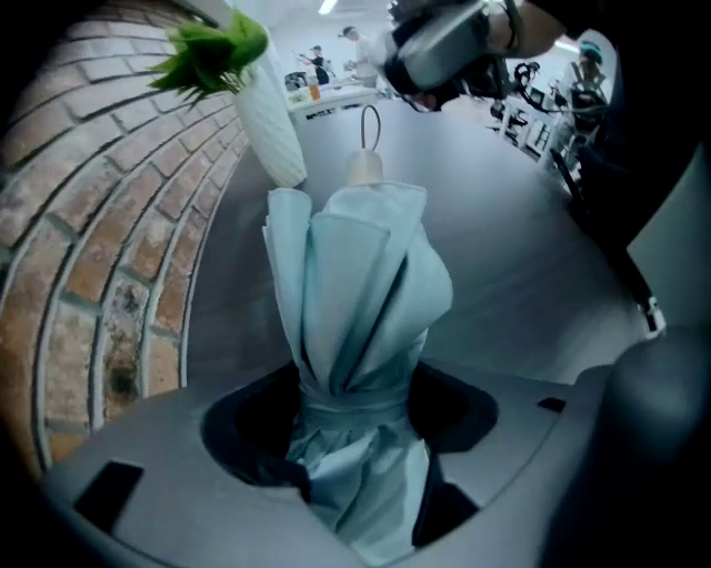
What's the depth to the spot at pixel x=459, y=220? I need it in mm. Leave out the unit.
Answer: 202
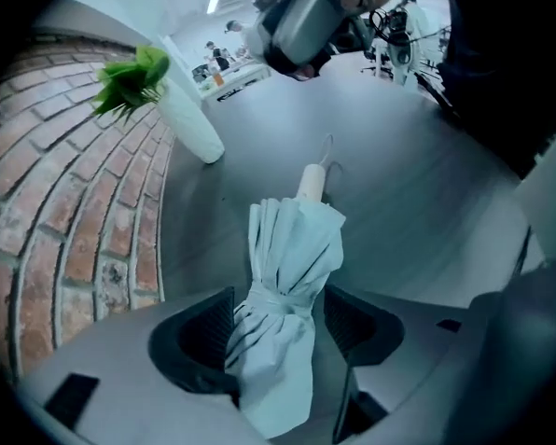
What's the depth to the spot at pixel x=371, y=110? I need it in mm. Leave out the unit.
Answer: 234
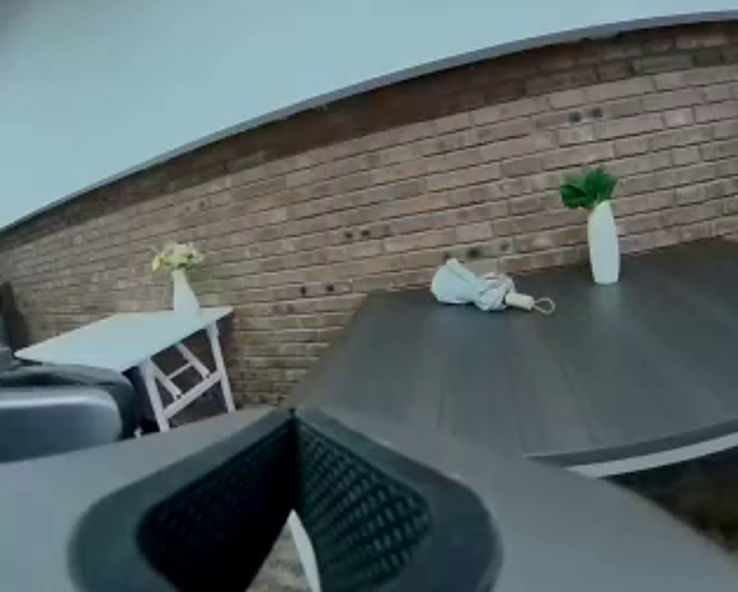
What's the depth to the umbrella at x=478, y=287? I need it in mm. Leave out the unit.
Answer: 910
